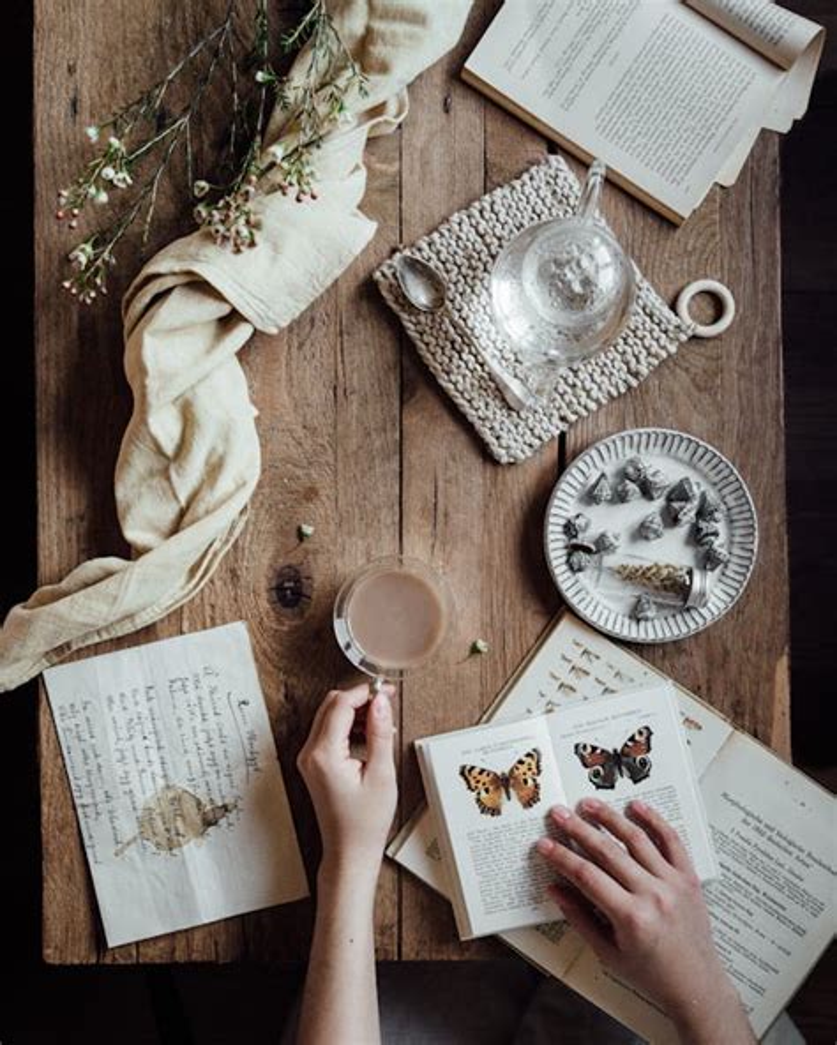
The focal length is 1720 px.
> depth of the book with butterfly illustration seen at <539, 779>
Close to 147.9cm.
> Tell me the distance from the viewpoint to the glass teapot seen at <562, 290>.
About 149.3cm.
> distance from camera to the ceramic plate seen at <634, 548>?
Approximately 150.0cm.
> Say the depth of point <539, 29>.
151.5cm, roughly.
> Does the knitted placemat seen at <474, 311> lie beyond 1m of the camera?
Yes
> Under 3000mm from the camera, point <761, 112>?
Yes
